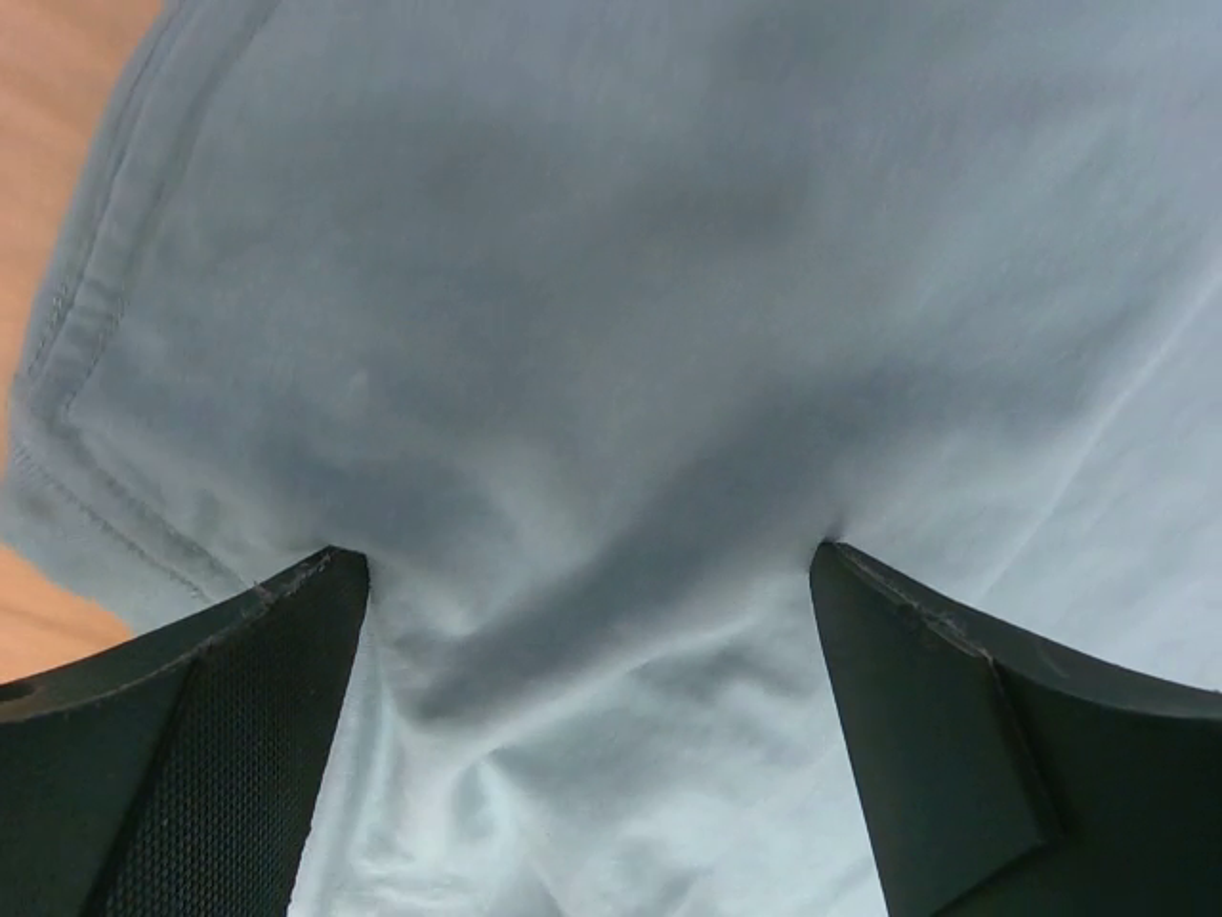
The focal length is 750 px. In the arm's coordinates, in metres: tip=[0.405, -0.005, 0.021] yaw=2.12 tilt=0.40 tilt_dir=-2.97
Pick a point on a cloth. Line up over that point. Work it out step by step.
Cloth: at (569, 310)
Spot straight below the gripper: (594, 550)
Gap right in the picture ≈ -0.004 m
Gap up in the picture ≈ 0.048 m
Picture right, in the arm's axes = (cos(yaw), sin(yaw)) = (cos(2.12), sin(2.12)) = (-0.522, 0.853)
Picture up, in the arm's axes = (-sin(yaw), cos(yaw)) = (-0.853, -0.522)
Move = gap right × picture right + gap up × picture up = -0.004 × (-0.522, 0.853) + 0.048 × (-0.853, -0.522) = (-0.039, -0.028) m
Goal = tip + move = (0.405, -0.005) + (-0.039, -0.028) = (0.366, -0.033) m
Distance to move = √((-0.039)² + (-0.028)²) = 0.048 m
Lined up before the move (within 0.02 m)? 0.048 ≥ 0.02, so no
